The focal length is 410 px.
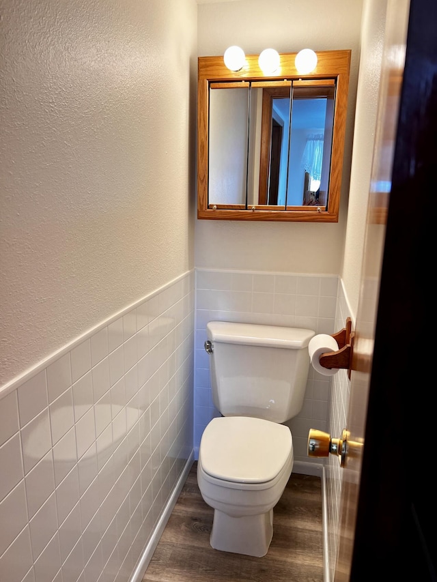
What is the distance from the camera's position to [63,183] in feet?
3.05

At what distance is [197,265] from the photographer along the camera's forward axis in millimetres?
2139

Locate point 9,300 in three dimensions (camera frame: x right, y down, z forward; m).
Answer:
(-0.40, 0.02, 0.77)

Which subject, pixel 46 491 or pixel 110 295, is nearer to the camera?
pixel 46 491

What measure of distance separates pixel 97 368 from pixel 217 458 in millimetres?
739

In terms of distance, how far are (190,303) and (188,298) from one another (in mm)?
70

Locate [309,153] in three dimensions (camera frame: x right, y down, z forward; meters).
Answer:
(0.42, -0.63, 1.87)

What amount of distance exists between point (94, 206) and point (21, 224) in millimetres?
296

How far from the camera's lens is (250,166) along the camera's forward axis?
1.94 m

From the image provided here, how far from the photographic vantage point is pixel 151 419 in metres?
1.56

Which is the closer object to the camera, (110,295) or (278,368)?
(110,295)

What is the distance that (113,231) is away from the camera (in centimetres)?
119

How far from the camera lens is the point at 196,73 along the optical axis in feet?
6.33

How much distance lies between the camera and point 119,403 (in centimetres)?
127

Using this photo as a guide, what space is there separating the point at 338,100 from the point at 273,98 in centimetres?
29

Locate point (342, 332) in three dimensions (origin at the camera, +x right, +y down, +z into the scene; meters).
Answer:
(0.33, 0.11, 1.08)

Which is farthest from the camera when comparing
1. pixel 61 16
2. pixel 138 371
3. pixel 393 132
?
pixel 138 371

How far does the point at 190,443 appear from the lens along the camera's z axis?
2.24 meters

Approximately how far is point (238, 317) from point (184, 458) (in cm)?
80

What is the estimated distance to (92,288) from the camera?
1082mm

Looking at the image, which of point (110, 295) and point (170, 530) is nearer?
point (110, 295)

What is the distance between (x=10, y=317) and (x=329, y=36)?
1.81m

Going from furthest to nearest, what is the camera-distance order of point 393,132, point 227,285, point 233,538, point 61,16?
point 227,285, point 233,538, point 61,16, point 393,132
